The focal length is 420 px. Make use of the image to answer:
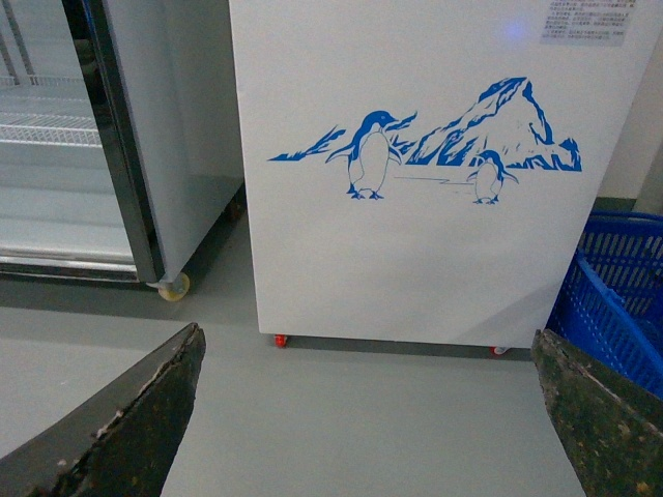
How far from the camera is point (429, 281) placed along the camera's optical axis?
65.9 centimetres

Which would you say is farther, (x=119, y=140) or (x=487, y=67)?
(x=119, y=140)

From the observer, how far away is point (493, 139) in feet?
1.771

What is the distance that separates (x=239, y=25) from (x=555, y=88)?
0.395m

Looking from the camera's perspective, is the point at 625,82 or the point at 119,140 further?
the point at 119,140

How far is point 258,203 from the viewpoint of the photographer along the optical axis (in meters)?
0.615

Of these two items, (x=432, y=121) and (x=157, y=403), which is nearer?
(x=157, y=403)

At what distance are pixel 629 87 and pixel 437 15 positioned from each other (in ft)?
0.816

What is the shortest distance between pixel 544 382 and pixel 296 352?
71.3 centimetres

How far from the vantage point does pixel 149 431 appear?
2.99 inches

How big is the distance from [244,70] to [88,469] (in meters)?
0.539

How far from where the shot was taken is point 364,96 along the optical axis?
1.730 feet

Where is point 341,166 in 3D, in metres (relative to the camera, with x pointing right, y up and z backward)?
(0.014, 0.123, -0.573)

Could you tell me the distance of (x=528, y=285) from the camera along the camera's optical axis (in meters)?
0.660

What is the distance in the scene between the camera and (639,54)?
18.78 inches

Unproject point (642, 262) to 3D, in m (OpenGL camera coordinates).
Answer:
(0.617, -0.015, -0.811)

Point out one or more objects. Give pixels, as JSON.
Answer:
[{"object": "grey floor", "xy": [363, 436]}]

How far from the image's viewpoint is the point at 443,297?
67.4 cm
